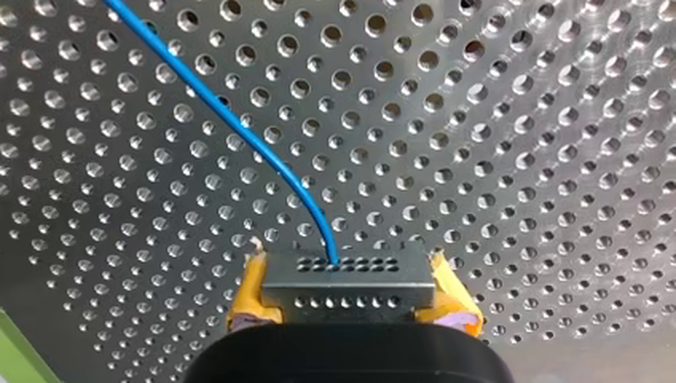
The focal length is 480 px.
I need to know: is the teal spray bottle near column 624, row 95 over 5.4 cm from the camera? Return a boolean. I don't see the teal spray bottle anywhere in the frame.
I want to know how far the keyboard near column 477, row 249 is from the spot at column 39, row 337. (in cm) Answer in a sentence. No keyboard in view, so I can't say.
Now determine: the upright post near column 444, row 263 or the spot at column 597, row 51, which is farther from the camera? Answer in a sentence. The camera can't see the upright post from here.
Of the grey connector near column 343, row 281 and the spot at column 147, row 110, which lies nearer to the camera? Answer in a sentence. Out of the grey connector near column 343, row 281 and the spot at column 147, row 110, closest to the camera is the grey connector near column 343, row 281.
